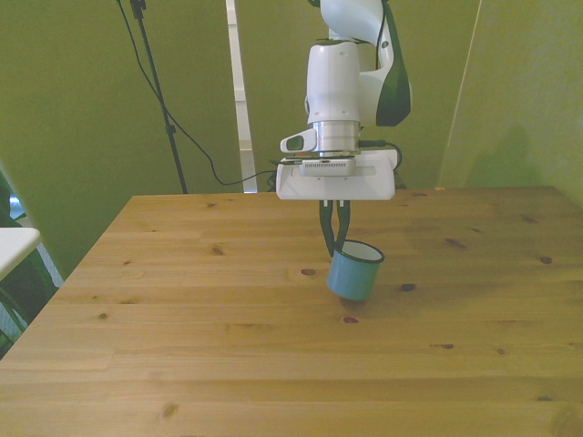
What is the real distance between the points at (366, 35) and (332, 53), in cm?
21.9
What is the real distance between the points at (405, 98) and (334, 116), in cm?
14.7
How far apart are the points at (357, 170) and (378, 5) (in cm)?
33.8
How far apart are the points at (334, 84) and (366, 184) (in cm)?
16.2
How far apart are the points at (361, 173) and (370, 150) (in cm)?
4.1
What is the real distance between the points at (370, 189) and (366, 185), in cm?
0.9
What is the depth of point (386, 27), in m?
0.66
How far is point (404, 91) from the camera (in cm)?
60.5
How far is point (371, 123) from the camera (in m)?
0.65
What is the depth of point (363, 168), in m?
0.58
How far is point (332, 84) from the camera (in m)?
0.55
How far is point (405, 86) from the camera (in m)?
0.61
